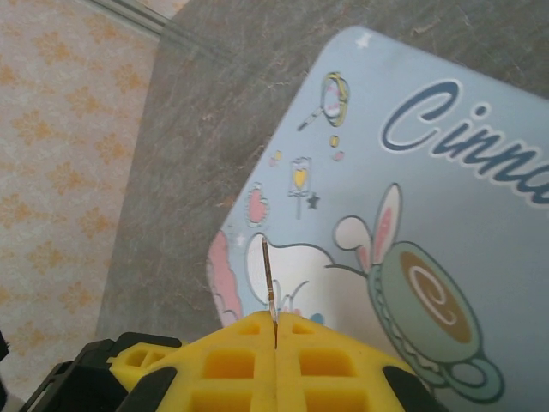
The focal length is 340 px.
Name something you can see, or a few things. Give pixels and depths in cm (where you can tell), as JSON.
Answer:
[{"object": "pale-blue cartoon lid", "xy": [412, 172], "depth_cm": 8.9}, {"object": "key", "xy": [268, 278]}]

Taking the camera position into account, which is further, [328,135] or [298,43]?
[298,43]

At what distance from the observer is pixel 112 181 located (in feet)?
2.103

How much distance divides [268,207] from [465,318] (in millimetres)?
81

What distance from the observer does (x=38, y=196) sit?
0.570m

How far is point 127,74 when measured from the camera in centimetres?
64.5

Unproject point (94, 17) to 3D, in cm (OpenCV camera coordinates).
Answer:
(-33.4, -33.8, 60.5)

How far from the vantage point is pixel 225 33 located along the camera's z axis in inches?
15.51

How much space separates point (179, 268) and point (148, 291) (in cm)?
9.2

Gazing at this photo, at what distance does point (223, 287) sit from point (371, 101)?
0.101 metres

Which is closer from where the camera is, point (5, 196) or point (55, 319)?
point (5, 196)

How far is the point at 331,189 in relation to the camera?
110 millimetres

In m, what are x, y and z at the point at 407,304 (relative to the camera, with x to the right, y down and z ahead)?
(0.032, 0.025, 0.083)

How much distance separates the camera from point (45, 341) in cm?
58.9

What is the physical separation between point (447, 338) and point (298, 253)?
0.054 metres

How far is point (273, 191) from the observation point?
0.135 metres

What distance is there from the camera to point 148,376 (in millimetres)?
61

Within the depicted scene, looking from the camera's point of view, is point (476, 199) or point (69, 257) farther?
point (69, 257)
